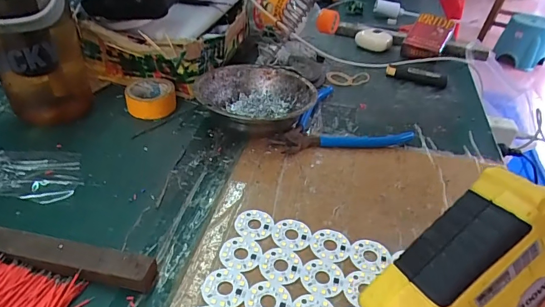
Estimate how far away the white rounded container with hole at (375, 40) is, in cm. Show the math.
Edge pixels: (355, 36), (392, 43)
Actual size: about 6.0 cm
Size in the image = sqrt((392 - 355)^2 + (43 - 36)^2) = 38 px
Focal length: about 400 px
Distance from the camera = focal length * actual size / size in the image = 400 * 6.0 / 38 = 63.2 cm
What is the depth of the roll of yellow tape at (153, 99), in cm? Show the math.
Edge pixels: (124, 99), (176, 99)
Actual size: about 5.8 cm
Size in the image = 176 - 124 = 52 px
Distance from the camera = focal length * actual size / size in the image = 400 * 5.8 / 52 = 44.6 cm
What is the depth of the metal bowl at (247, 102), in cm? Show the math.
Edge pixels: (192, 88), (316, 98)
Actual size: about 13.5 cm
Size in the image = sqrt((316 - 192)^2 + (98 - 88)^2) = 124 px
Distance from the camera = focal length * actual size / size in the image = 400 * 13.5 / 124 = 43.5 cm
